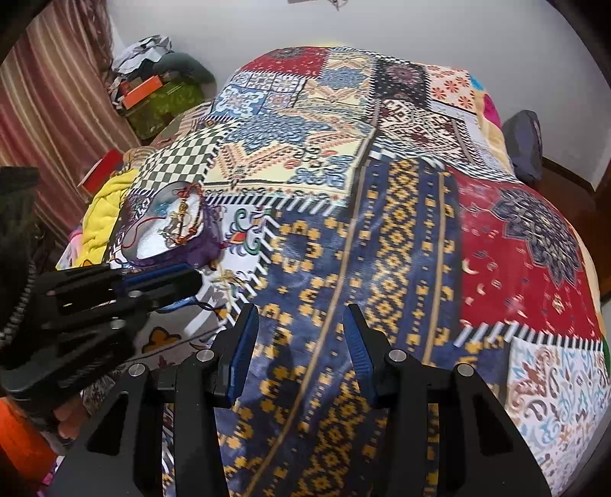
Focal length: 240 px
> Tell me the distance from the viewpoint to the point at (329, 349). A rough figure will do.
6 inches.
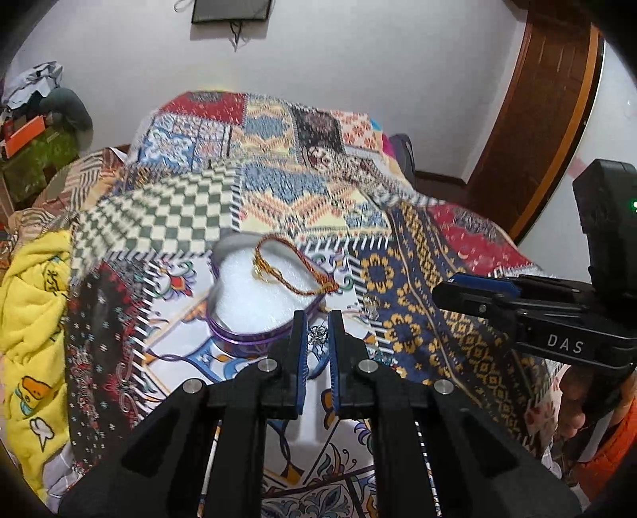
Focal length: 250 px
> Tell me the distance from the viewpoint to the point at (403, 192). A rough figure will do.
22 inches.
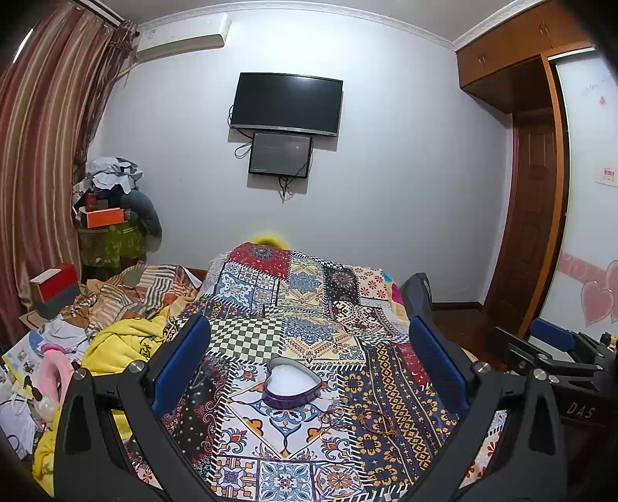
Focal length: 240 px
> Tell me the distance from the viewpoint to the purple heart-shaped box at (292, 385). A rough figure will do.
14 inches.
